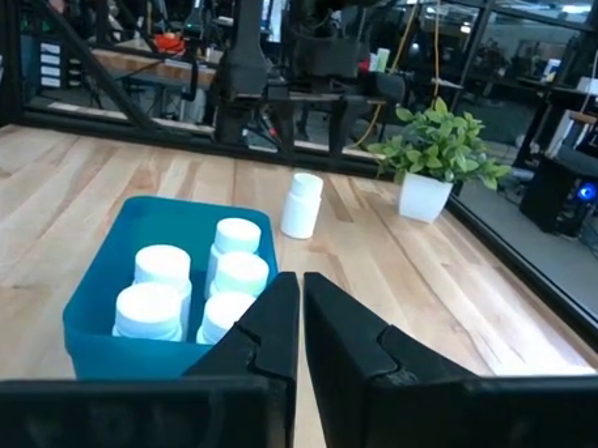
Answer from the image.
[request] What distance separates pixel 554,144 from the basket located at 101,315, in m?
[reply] Roughly 4.176 m in a straight line.
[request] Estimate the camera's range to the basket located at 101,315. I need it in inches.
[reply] 10.8 in.
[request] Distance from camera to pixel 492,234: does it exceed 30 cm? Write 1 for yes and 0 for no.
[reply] 1
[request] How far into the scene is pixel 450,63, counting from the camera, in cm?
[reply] Roughly 397.7 cm from the viewpoint.
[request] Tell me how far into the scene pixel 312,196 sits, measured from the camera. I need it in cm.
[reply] Close to 48.4 cm.
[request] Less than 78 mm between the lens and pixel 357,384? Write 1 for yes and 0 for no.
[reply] 1
